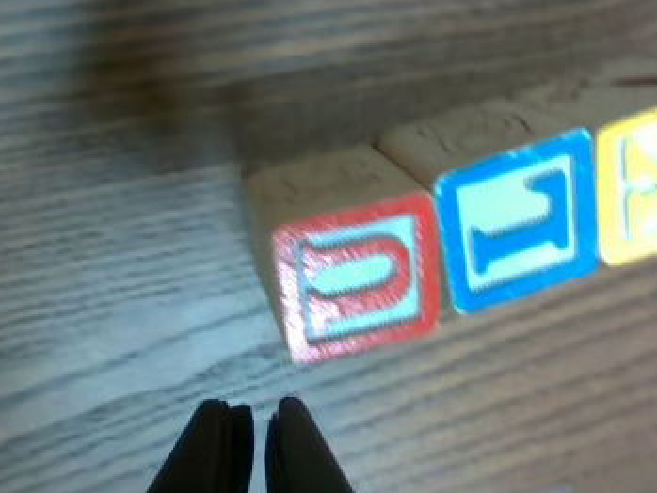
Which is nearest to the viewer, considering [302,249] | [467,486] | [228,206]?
[302,249]

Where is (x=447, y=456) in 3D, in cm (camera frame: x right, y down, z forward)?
(3.2, 5.9, 18.2)

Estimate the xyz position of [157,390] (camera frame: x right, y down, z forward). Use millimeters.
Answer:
(-42, 35, 147)

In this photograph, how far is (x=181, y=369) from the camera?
14.6 cm

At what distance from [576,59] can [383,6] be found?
0.154 feet

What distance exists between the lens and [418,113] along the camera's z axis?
136mm

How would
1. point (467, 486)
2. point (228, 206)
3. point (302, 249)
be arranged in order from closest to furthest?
point (302, 249)
point (228, 206)
point (467, 486)

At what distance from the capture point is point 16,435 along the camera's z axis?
0.463ft

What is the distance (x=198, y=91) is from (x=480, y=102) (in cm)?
6.2

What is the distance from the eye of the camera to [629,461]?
203mm

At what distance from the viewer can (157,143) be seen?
122mm

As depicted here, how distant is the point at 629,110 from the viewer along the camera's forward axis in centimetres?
11.7

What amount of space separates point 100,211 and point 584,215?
95 millimetres

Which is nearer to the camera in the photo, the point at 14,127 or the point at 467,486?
the point at 14,127

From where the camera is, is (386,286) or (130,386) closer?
(386,286)

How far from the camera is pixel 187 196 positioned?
5.05 inches

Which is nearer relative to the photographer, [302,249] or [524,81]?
[302,249]

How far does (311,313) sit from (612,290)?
0.318 ft

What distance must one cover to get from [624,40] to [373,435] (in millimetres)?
114

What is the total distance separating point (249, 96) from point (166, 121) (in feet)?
0.06

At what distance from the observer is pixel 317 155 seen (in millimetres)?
133

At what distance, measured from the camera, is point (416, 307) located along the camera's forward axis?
0.389 feet

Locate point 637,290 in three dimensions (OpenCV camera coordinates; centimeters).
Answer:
(8.0, 1.1, 17.4)
